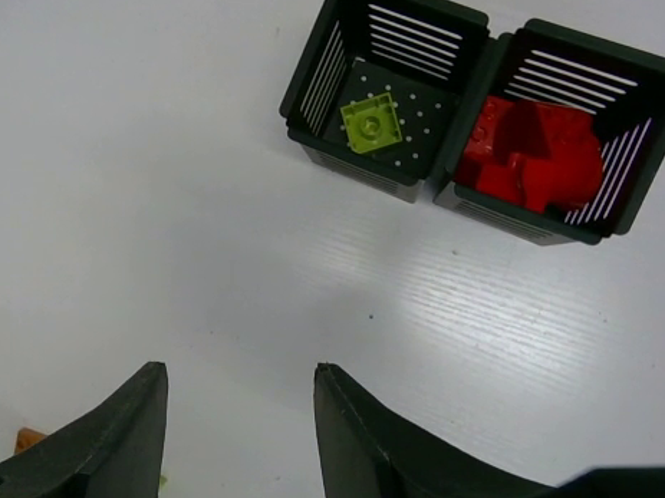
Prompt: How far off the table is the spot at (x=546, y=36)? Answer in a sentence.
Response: Measured up from the table, the spot at (x=546, y=36) is at 4.1 in.

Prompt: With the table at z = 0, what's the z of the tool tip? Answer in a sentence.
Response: To bring its tips level with the table, the hand must descend 9.6 in.

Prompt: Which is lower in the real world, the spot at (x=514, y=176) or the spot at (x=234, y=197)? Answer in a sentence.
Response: Of the spot at (x=514, y=176) and the spot at (x=234, y=197), the spot at (x=234, y=197) is lower.

